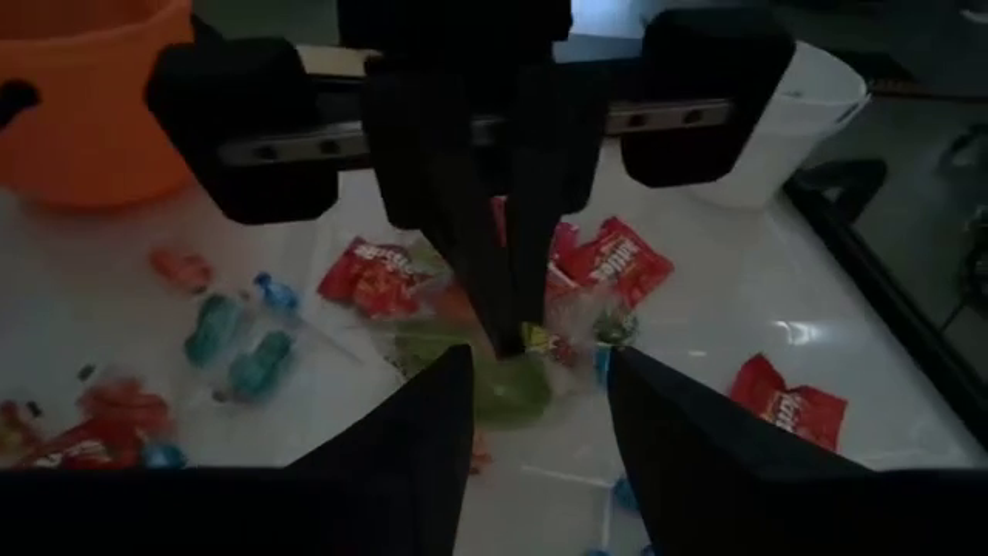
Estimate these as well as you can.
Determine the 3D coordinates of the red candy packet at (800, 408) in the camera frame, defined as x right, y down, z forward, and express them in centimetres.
(19.1, 8.1, 31.6)
